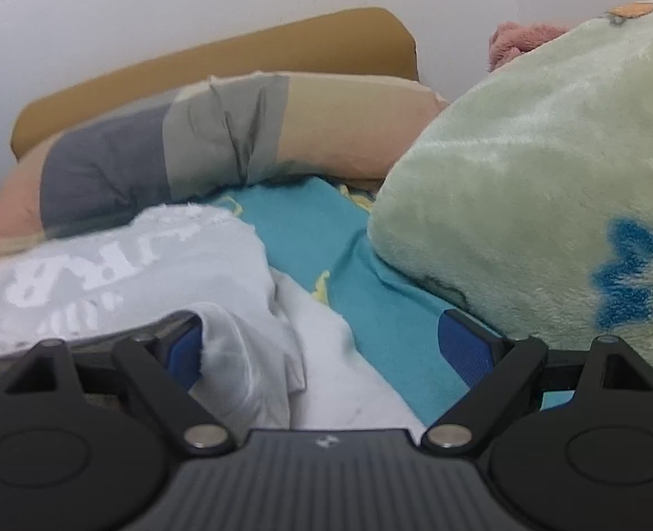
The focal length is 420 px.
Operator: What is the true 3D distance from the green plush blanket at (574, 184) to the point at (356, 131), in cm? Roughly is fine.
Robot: 31cm.
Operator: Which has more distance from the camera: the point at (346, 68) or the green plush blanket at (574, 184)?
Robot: The point at (346, 68).
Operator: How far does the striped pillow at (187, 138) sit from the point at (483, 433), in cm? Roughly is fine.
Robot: 45cm.
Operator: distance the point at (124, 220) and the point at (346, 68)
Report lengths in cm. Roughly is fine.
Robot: 50cm.
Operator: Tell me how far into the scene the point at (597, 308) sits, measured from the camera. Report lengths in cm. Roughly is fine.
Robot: 17cm.
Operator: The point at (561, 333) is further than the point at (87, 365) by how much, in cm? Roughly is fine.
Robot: 10cm.
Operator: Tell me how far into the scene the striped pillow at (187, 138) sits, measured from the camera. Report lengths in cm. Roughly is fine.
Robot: 44cm.
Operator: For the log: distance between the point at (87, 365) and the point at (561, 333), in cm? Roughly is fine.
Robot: 20cm.
